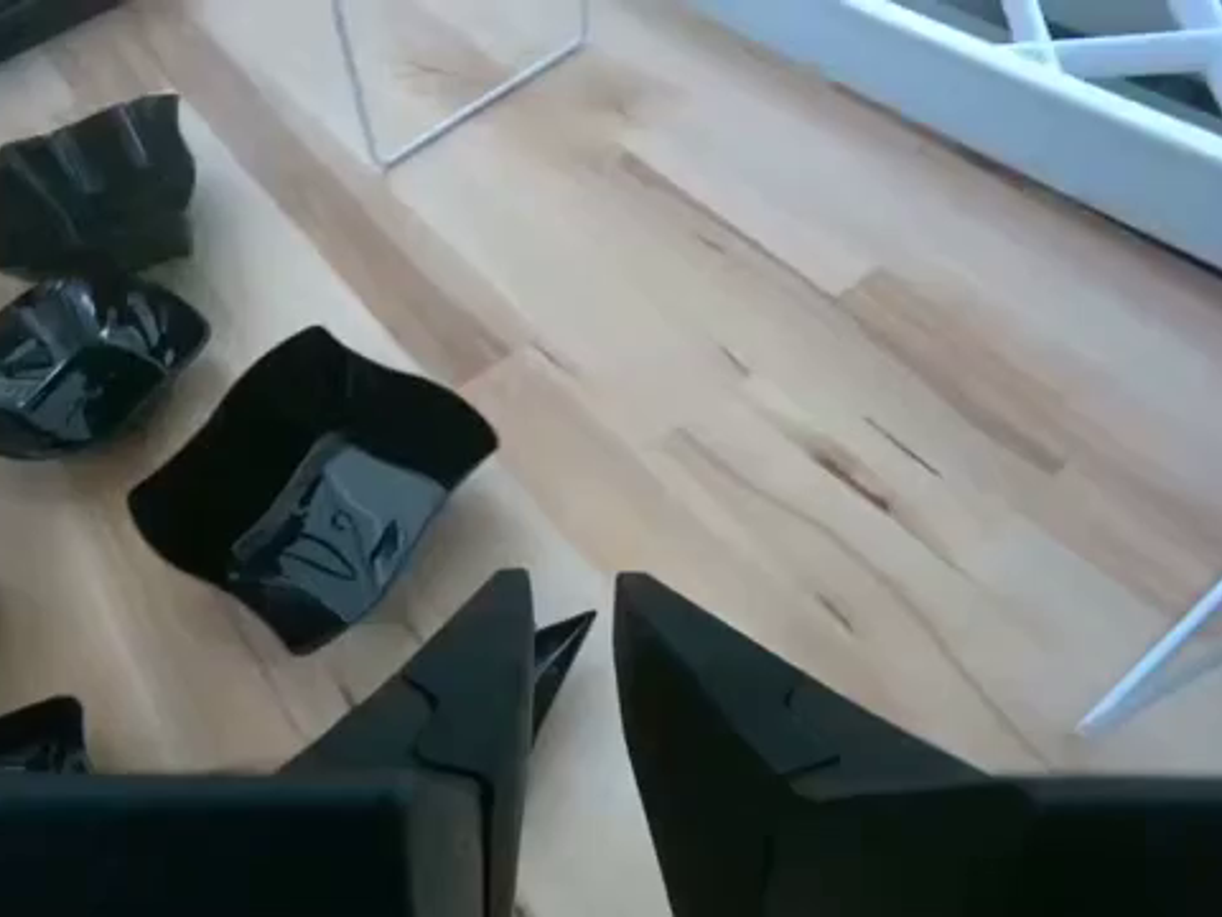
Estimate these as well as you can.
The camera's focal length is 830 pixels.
Which side of the image centre has room free of the glossy black plate at (286, 510), right or left? Return JSON.
Answer:
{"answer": "right"}
Is less or more of the glossy black plate at (286, 510) found on the photo's left half than on its right half? Return JSON.
Answer:
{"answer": "more"}
